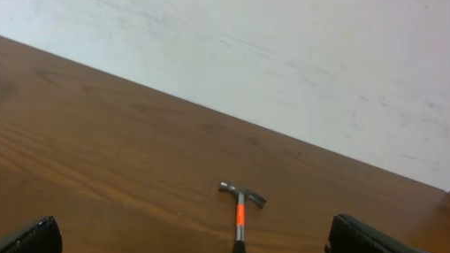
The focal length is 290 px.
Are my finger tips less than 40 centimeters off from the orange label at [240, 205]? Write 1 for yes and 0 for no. 1
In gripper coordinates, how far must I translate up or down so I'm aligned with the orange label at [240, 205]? down by 16.6 centimeters
